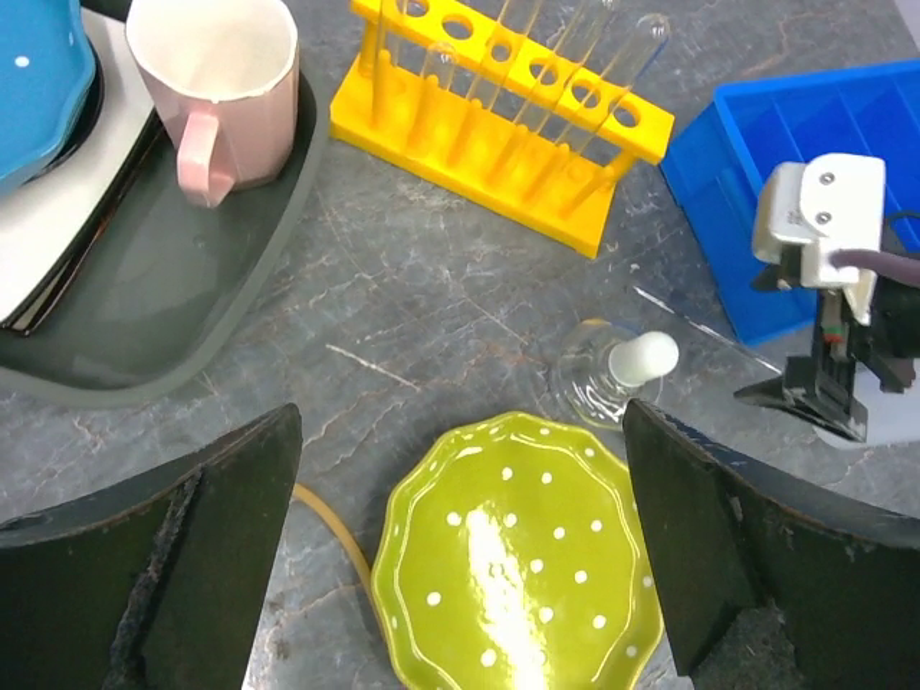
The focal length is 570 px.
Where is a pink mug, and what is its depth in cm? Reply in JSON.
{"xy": [216, 61], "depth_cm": 33.0}
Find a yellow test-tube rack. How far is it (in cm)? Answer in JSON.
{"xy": [394, 114], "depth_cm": 42.3}
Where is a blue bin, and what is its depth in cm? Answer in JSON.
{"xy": [765, 122], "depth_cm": 48.5}
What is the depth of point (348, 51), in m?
0.445
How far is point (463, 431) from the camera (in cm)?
36.2
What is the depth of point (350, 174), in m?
0.416
